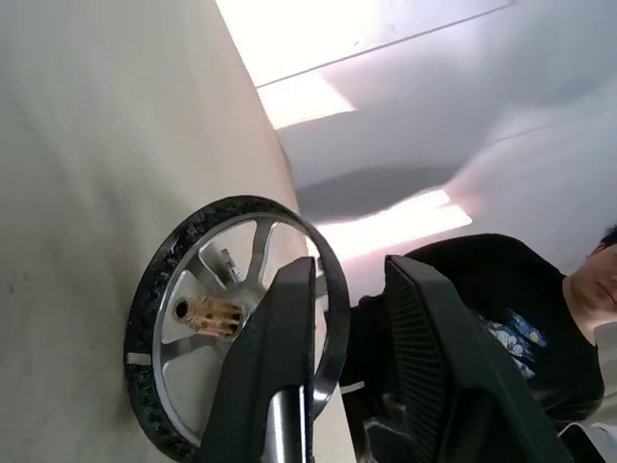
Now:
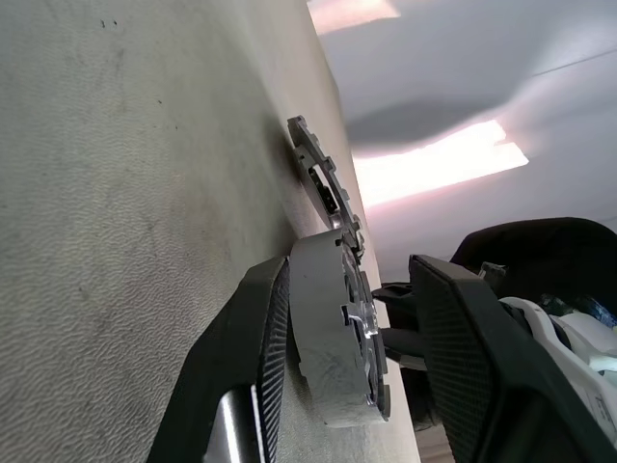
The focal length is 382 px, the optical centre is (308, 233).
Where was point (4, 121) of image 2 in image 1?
out of view
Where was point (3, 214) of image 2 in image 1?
out of view
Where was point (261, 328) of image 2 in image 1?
on the gripper
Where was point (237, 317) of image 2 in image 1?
on the gripper
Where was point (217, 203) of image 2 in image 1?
hidden
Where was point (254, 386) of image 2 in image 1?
on the gripper
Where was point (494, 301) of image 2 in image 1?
on the gripper
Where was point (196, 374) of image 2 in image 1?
on the gripper
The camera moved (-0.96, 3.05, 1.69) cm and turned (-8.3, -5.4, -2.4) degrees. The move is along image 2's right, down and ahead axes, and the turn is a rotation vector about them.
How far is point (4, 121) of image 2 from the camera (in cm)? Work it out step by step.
Same point in image 1: out of view, so can't triangulate
Estimated depth ≈ 7.3 cm
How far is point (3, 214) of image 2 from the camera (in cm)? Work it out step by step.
Same point in image 1: out of view, so can't triangulate
Estimated depth ≈ 6.8 cm
